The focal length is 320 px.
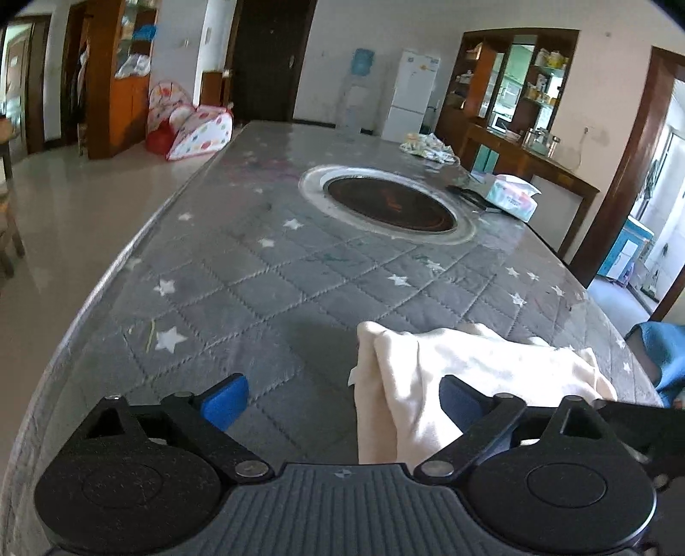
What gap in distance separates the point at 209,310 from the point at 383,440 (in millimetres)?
172

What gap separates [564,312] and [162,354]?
478 millimetres

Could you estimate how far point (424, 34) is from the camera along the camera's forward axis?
3047 mm

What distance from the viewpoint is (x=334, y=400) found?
0.211 m

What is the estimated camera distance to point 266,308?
0.876ft

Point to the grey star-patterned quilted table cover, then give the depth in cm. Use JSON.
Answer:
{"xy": [256, 265], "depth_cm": 30.9}

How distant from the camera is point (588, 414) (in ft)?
0.231

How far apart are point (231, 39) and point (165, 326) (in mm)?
4608

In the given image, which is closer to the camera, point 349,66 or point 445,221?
point 445,221

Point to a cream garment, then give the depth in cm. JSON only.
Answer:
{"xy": [471, 357], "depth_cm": 24.3}

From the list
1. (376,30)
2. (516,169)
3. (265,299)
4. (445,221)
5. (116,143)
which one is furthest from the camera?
(376,30)

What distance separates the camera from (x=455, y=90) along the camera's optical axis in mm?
3493

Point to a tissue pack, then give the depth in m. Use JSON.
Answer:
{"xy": [511, 197], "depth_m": 0.606}

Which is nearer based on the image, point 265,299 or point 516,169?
point 265,299

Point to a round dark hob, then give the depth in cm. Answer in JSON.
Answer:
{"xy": [389, 205], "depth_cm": 51.9}

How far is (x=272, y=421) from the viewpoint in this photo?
18.9cm

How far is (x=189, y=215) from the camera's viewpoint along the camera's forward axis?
36.3cm

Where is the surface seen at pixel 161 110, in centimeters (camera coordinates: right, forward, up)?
(-201.9, 259.7, 209.8)

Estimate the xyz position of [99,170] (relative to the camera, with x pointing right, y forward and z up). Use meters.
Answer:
(-2.192, 2.031, 1.162)

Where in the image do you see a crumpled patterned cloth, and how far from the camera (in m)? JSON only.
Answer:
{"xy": [428, 147], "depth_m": 0.896}

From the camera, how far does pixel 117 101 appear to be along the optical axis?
6.574 ft

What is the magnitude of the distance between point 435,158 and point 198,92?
10.888ft
